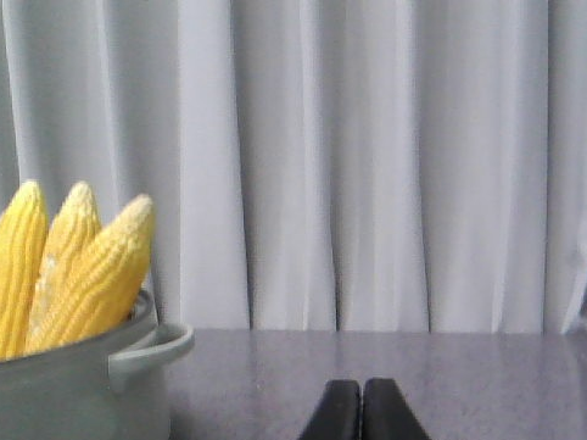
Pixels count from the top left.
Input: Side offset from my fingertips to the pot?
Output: 6.6 inches left
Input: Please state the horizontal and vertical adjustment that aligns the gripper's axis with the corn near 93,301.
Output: 6.9 inches left, 3.6 inches down
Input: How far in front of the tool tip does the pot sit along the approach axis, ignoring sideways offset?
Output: 8.1 inches
